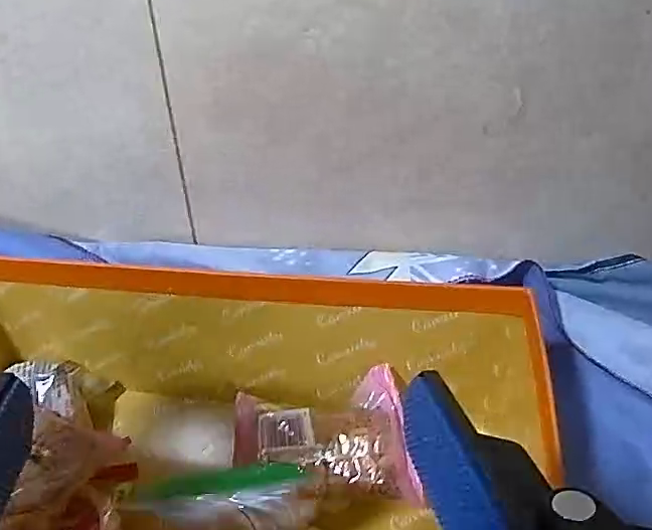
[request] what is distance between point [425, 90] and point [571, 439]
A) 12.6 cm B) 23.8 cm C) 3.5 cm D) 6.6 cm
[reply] B
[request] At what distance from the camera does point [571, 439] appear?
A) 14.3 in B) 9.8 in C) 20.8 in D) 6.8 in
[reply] A
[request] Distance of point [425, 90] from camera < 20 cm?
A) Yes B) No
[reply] B
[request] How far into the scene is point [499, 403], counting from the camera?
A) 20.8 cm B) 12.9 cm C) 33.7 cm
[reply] C
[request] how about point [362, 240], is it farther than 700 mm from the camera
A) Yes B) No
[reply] B
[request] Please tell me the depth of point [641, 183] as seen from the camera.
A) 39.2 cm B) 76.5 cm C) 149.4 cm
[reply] A
